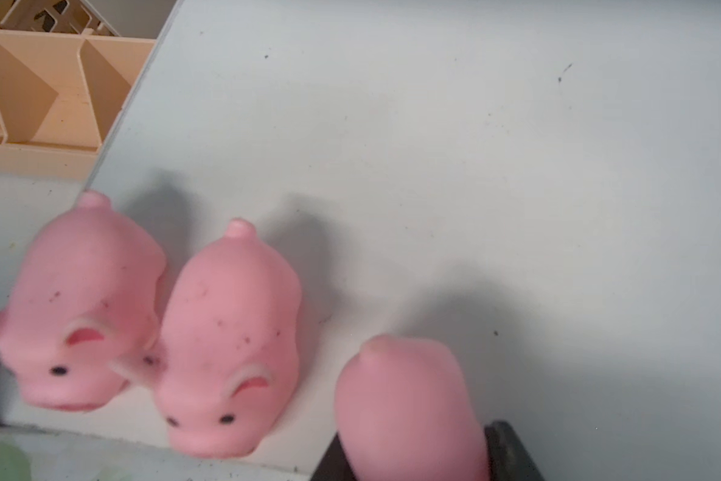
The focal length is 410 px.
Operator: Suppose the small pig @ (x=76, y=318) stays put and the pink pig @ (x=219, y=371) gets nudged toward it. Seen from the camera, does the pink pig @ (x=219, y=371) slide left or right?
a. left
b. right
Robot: a
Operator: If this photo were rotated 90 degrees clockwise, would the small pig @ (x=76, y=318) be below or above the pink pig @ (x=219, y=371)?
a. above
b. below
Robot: a
